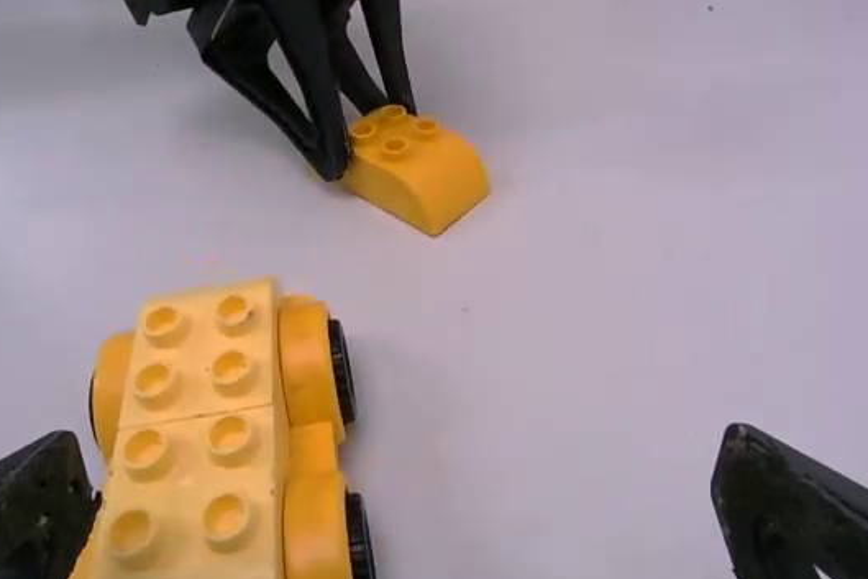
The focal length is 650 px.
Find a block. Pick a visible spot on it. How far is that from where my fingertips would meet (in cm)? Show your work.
Where the fingertips would meet: pixel (402, 465), depth ≈ 9.5 cm
Block: pixel (415, 168), depth ≈ 22.2 cm
Forward = object depth - fingertip depth = 22.2 - 9.5 = 12.7 cm
Right of the fingertips ≈ 0.6 cm
Down from the fingertips ≈ -5.6 cm
Distance = √(forward² + right² + down²) = √(12.7² + 0.6² + (-5.6)²) = 13.9 cm
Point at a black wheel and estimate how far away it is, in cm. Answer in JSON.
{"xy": [360, 548], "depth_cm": 12.0}
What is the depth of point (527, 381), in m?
0.176
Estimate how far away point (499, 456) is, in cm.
16.1
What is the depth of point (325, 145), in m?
0.231
